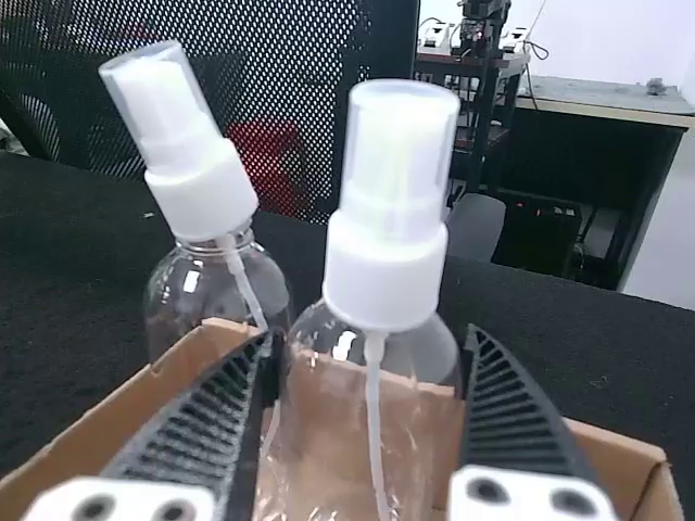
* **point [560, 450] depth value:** 3.4 inches
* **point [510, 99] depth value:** 51.1 inches
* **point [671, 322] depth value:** 10.7 inches
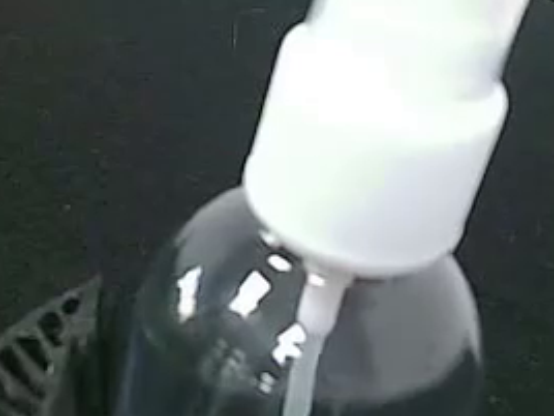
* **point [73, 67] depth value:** 10.7 inches
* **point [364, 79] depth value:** 3.6 inches
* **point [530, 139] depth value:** 12.4 inches
